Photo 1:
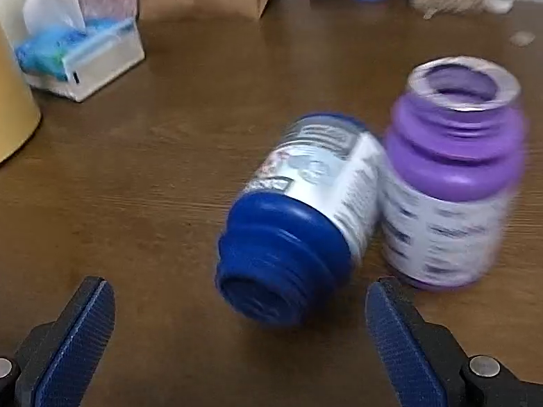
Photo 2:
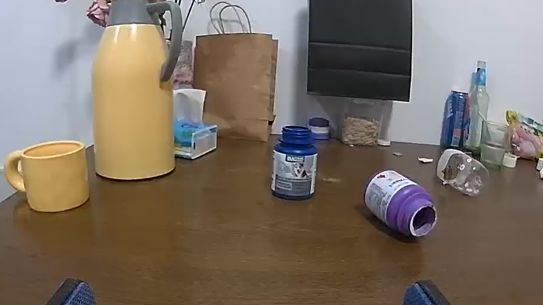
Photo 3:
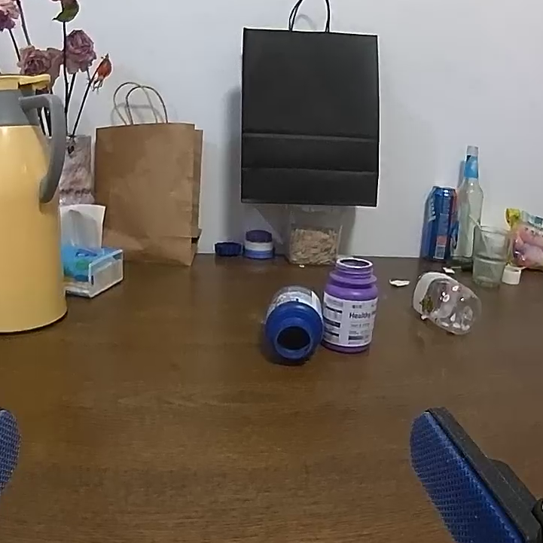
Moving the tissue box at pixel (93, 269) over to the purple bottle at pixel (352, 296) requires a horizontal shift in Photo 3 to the right.
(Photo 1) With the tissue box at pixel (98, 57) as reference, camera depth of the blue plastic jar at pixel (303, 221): closer.
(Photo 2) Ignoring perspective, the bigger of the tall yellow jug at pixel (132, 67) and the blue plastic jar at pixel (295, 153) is the tall yellow jug.
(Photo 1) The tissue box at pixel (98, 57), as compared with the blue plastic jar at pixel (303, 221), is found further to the left in the image.
